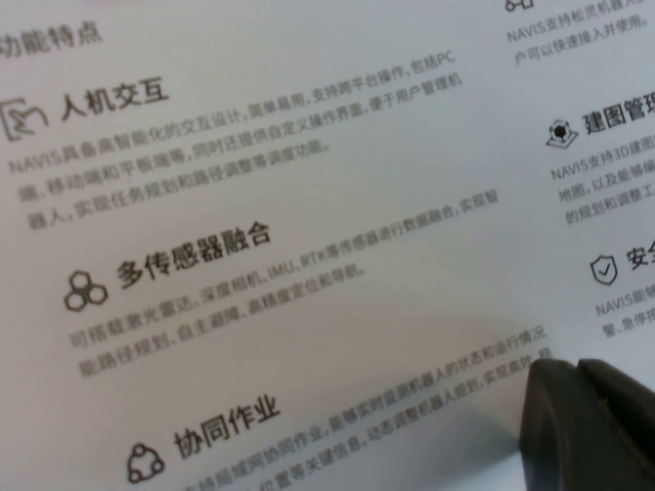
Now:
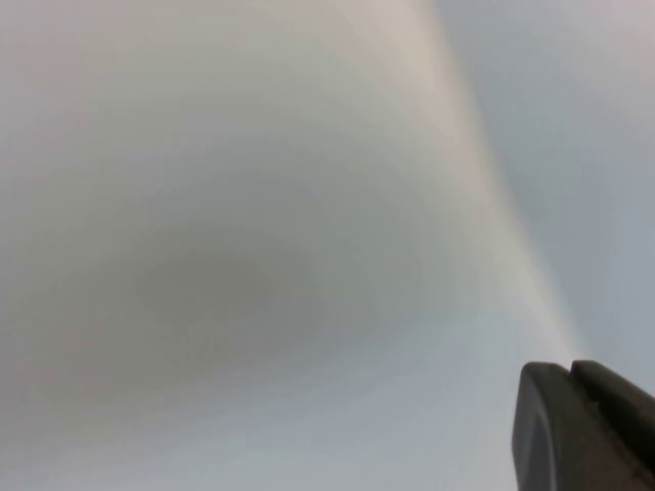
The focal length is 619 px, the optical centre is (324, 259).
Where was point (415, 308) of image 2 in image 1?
out of view
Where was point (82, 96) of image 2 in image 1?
out of view
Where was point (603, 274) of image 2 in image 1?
out of view
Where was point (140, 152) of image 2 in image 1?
out of view
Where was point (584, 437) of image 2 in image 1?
on the gripper
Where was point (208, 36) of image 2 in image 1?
out of view
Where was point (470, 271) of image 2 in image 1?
out of view
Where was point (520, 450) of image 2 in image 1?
on the gripper
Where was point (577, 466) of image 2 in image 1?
on the gripper
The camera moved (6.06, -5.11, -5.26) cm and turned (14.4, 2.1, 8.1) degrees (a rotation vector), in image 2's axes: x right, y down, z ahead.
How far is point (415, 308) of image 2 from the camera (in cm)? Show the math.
Same point in image 1: out of view, so can't triangulate
Depth ≈ 22.9 cm
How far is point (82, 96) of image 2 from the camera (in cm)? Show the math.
Same point in image 1: out of view, so can't triangulate
Depth ≈ 20.2 cm
